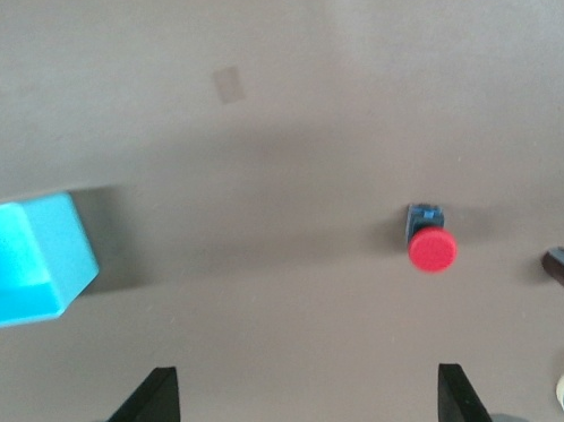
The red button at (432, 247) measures 3.7 cm across.
